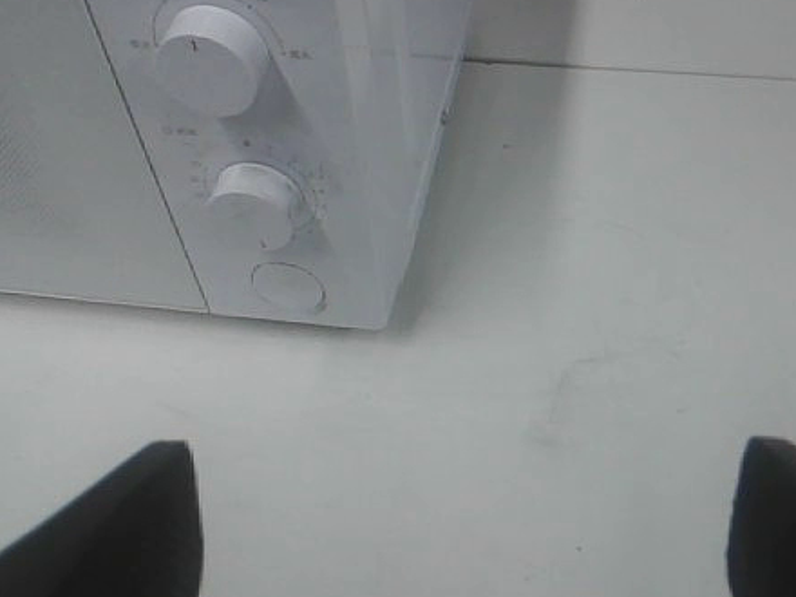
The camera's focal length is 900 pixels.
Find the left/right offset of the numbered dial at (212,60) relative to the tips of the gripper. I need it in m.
From here, 0.081 metres to the left.
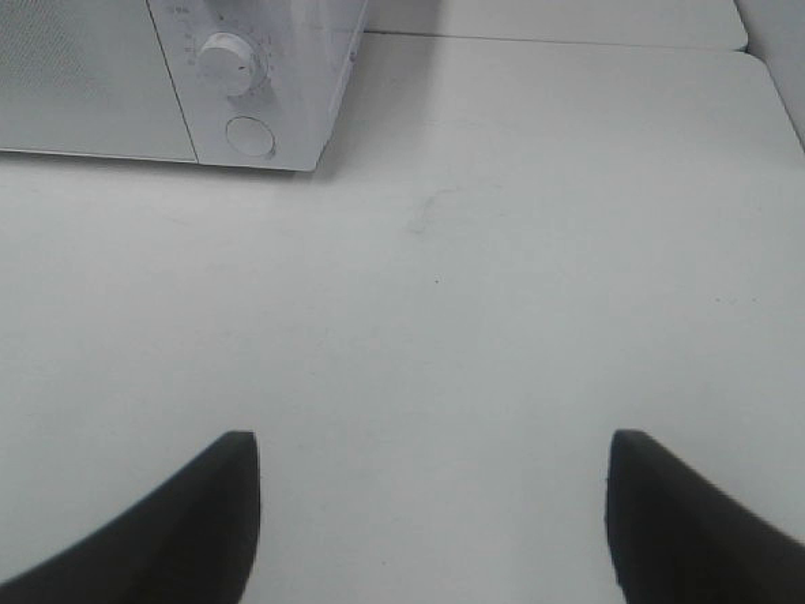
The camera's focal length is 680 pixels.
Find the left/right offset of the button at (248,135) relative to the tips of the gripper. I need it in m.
From here, 0.128 metres to the left.
